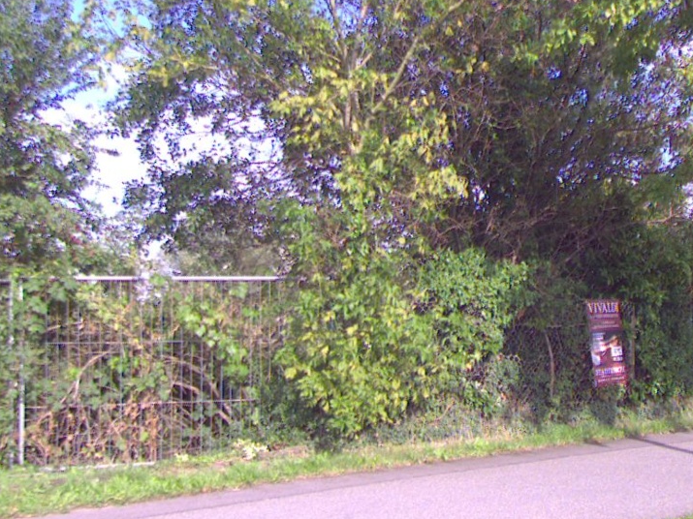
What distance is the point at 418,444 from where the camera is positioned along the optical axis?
33.7ft

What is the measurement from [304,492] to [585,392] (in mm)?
6197

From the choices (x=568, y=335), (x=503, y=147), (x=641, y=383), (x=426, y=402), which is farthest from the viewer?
(x=641, y=383)

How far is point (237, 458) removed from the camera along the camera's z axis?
8798mm

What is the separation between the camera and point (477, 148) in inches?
489

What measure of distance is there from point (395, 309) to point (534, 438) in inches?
111

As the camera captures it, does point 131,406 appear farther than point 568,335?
No

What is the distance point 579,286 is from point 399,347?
181 inches

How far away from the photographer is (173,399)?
1211 cm

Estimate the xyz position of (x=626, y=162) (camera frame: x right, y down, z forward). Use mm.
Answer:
(3648, -1206, 12510)

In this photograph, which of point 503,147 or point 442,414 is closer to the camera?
point 442,414

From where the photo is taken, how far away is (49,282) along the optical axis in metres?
9.46

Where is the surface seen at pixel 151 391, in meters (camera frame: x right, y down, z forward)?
(-2.05, 1.36, 10.18)

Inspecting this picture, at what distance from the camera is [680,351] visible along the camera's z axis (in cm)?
1463

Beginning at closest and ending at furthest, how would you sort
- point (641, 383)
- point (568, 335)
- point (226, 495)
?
point (226, 495) → point (568, 335) → point (641, 383)

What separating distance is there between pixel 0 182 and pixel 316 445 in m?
4.29

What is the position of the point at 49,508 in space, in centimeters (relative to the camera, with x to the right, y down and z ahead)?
(-219, 177, 708)

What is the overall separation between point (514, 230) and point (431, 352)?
8.70 ft

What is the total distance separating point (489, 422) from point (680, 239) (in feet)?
19.3

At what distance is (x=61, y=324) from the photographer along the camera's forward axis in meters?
10.9

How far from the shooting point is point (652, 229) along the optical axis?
1436 cm

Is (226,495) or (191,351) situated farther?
(191,351)

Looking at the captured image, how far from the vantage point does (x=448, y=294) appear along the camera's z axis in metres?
11.1
